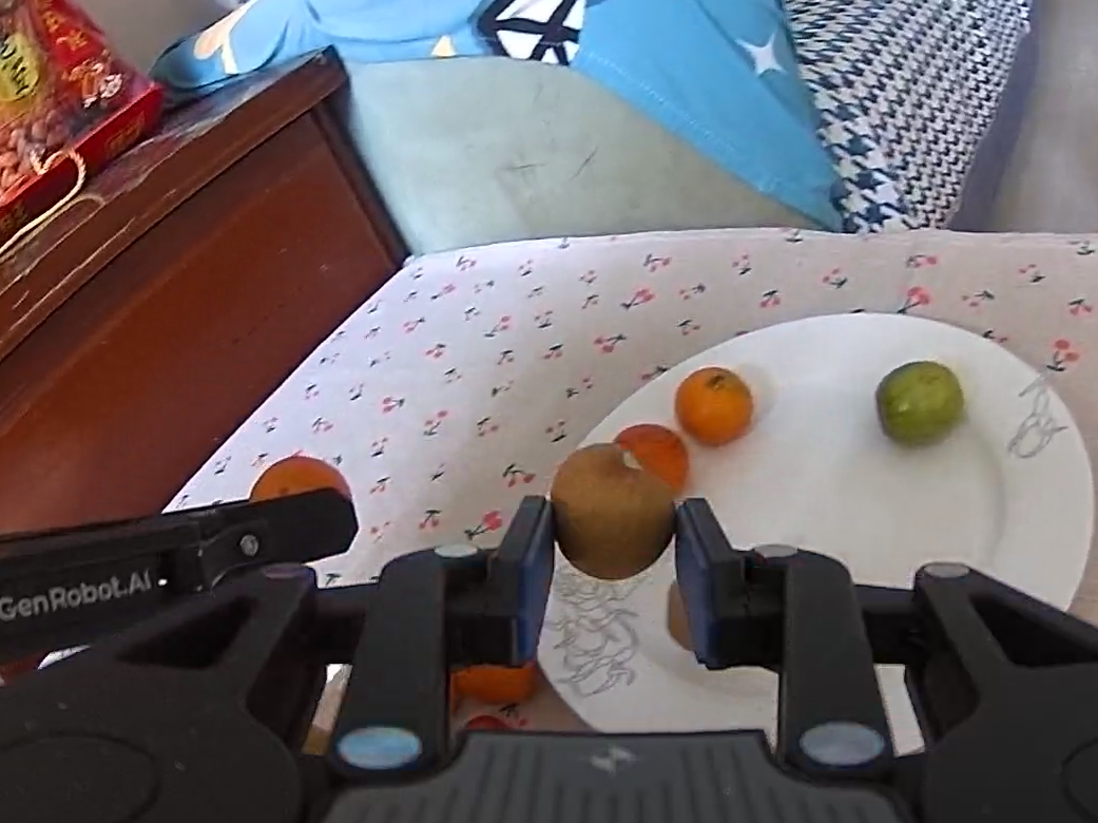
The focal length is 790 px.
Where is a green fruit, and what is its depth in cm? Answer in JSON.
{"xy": [922, 405], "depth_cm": 26.0}
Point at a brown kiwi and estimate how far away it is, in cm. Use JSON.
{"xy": [611, 505], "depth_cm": 13.7}
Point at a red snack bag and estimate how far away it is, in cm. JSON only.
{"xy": [1, 72], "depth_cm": 45.9}
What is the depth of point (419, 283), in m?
0.538
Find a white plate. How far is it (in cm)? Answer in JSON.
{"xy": [1003, 496], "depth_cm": 23.6}
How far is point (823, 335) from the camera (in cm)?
33.3
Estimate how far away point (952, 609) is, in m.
0.076
